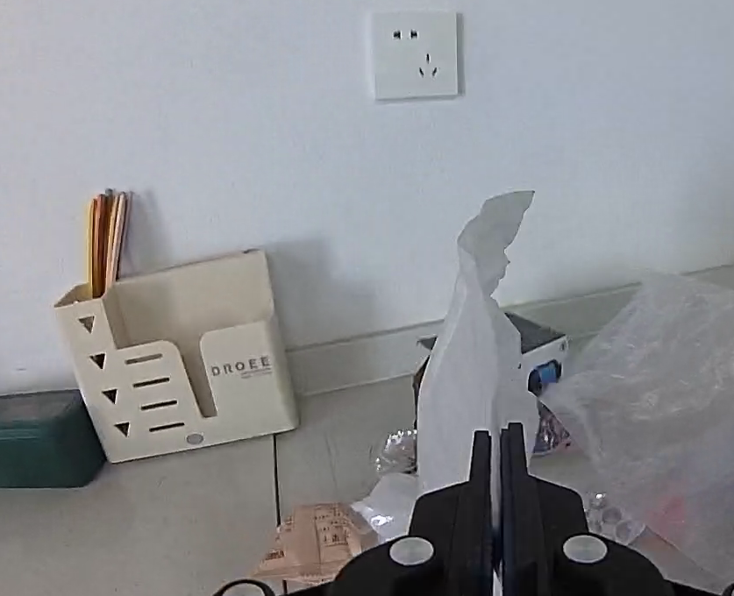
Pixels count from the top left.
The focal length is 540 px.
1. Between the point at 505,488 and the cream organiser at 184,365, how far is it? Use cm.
43.2 centimeters
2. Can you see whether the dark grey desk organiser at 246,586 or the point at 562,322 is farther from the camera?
not in view
